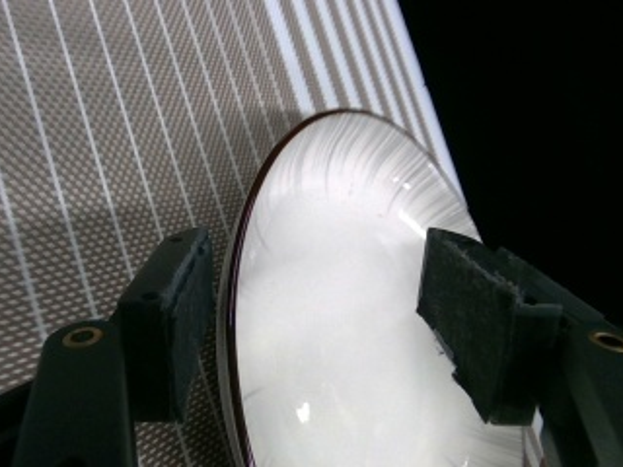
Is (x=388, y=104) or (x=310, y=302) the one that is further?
(x=388, y=104)

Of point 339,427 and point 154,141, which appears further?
point 339,427

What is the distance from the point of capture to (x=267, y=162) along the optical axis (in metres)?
0.11

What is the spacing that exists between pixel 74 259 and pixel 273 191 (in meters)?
0.07

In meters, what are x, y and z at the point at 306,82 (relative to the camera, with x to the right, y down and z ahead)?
(-0.003, -0.073, 0.205)

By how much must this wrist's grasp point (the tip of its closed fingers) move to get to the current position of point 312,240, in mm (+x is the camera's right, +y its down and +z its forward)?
(-1, -5, 53)

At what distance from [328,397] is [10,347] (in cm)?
10.4

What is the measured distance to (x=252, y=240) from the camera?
130 mm

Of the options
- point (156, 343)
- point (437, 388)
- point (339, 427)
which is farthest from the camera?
point (437, 388)

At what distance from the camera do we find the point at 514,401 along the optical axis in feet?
0.25

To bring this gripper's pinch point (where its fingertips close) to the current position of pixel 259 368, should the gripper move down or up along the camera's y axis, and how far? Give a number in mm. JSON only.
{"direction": "down", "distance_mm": 35}

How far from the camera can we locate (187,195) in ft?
0.45

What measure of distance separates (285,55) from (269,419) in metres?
0.16

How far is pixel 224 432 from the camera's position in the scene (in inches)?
4.96

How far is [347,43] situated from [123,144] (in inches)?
6.58

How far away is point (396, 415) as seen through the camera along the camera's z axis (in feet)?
0.60

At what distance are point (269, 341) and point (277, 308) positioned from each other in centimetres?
1.2

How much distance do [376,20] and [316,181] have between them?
17.4 centimetres

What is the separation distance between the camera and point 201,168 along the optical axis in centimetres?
14.4

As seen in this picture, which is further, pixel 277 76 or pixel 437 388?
pixel 437 388

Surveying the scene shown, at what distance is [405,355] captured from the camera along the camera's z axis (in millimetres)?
200

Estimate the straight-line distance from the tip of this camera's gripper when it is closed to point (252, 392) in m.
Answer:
0.04

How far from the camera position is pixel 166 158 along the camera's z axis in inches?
5.27

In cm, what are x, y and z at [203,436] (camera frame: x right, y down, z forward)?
(-3.1, 5.9, 12.0)

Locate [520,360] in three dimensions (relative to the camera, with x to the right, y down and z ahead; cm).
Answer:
(3.5, 2.1, 7.3)

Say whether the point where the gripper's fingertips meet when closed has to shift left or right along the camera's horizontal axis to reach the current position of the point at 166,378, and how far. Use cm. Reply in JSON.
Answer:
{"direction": "left", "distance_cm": 2.5}

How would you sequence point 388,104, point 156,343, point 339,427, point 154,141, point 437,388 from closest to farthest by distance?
point 156,343 → point 154,141 → point 339,427 → point 437,388 → point 388,104
